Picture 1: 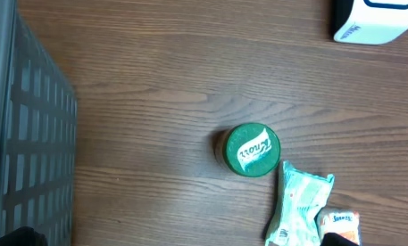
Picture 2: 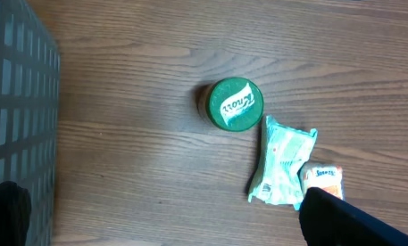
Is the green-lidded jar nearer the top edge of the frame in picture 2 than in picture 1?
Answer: Yes
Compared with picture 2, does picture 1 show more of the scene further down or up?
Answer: Up
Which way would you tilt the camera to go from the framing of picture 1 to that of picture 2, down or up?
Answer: Down
